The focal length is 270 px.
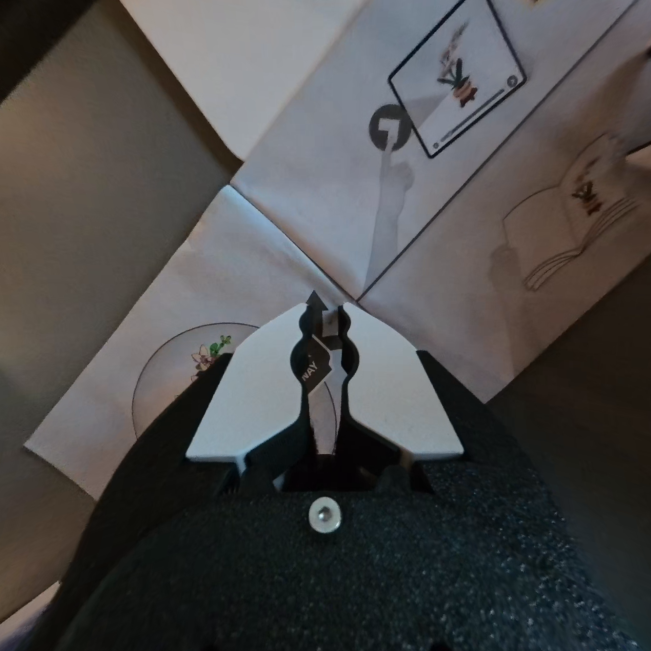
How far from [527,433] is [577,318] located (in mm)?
66

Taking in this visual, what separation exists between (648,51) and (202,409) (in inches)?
9.13

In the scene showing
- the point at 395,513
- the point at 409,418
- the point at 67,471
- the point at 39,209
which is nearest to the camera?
the point at 395,513

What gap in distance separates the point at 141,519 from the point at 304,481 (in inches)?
4.68

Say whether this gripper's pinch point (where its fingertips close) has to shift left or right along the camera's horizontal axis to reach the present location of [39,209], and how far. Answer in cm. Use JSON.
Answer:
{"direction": "left", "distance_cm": 15.2}

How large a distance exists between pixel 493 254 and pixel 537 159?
46mm

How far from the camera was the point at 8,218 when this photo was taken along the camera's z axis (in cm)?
14.6

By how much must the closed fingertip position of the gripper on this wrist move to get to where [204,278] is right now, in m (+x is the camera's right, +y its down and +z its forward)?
(-0.064, -0.016, 0.001)

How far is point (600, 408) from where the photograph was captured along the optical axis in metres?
0.145

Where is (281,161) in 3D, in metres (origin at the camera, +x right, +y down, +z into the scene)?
(-0.022, -0.080, 0.134)

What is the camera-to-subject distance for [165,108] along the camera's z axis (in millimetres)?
135

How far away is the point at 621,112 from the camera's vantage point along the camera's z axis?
0.124 meters

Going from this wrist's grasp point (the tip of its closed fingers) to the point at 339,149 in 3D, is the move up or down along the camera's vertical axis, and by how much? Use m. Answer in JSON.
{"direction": "up", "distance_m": 0.076}

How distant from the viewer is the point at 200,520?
0.049m

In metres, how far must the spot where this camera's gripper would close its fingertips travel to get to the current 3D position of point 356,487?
0.102

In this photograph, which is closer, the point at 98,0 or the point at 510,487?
the point at 510,487

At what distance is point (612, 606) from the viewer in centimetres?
16.1

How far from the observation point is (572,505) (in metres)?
0.153

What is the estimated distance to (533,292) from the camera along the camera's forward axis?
138 millimetres

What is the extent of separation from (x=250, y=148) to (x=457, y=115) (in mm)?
99

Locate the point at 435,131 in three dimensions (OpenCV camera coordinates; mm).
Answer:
(52, -92, 129)

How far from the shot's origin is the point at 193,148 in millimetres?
137

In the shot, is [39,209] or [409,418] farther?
[39,209]

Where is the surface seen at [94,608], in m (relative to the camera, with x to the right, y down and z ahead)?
(-0.034, 0.041, 0.040)

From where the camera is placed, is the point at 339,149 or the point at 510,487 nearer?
the point at 510,487

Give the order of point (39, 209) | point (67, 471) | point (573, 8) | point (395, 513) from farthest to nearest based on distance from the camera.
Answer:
point (67, 471)
point (39, 209)
point (573, 8)
point (395, 513)

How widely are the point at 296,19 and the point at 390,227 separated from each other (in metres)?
0.102
